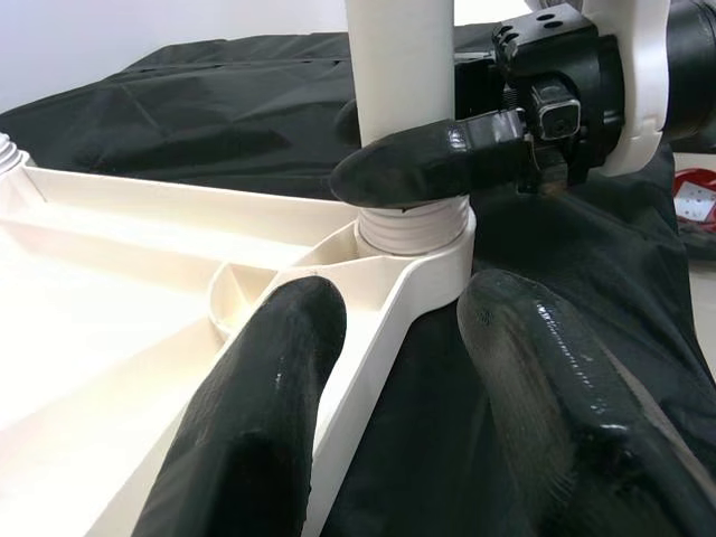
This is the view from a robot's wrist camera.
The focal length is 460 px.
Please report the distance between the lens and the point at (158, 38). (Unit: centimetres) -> Around 58 cm.
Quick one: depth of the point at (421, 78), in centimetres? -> About 16 cm.
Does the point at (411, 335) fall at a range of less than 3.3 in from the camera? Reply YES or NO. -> NO
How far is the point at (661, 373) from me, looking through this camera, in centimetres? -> Roughly 19 cm.
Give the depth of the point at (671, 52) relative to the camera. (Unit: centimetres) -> 14 cm from the camera.
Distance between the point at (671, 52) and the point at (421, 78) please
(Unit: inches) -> That's roughly 3 in.
